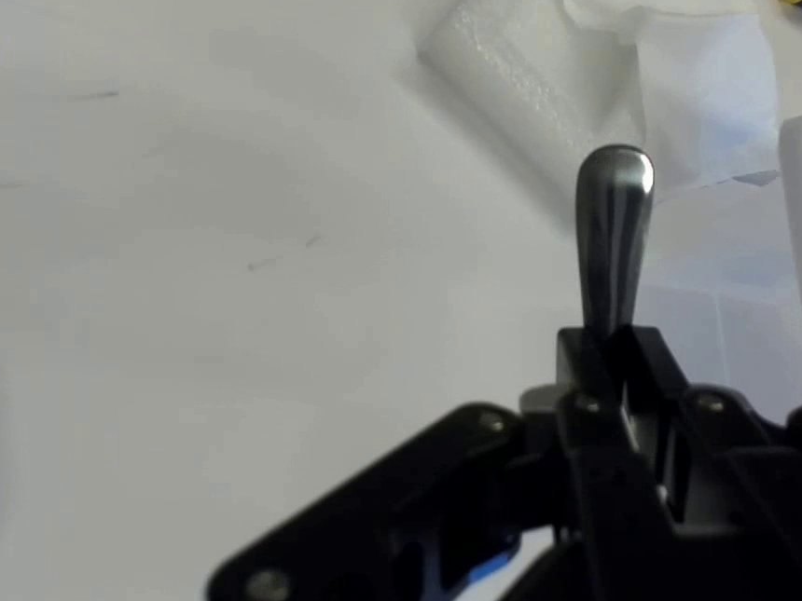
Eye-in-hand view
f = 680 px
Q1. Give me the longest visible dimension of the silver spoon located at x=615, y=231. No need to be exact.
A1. 5 cm.

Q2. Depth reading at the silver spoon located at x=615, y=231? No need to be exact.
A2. 17 cm.

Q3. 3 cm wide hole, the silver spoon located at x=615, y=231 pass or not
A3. Yep.

